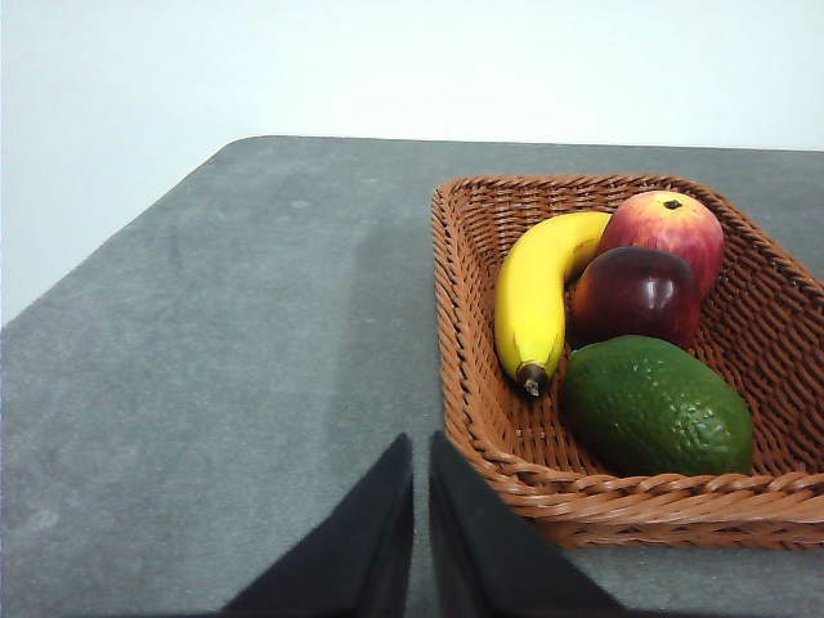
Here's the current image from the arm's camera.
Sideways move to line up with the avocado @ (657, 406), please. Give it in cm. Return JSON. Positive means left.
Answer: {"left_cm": -9}
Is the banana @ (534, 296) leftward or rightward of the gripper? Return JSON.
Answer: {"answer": "right"}
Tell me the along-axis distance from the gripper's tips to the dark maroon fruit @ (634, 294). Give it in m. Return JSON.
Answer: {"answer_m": 0.17}
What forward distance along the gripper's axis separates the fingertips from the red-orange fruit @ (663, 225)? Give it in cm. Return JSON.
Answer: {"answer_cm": 22}
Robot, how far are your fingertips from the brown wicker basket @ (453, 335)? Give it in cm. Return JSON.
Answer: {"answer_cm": 14}
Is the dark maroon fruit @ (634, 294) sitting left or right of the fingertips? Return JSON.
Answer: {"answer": "right"}
